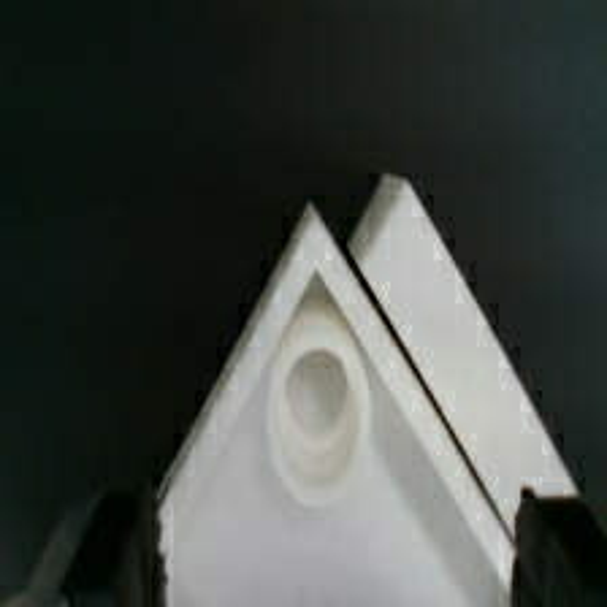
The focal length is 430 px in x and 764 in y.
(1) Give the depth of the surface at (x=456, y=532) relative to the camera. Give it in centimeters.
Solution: 17 cm
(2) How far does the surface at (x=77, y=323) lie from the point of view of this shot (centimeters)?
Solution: 16 cm
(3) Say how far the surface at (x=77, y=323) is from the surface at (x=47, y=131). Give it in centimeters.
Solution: 4 cm
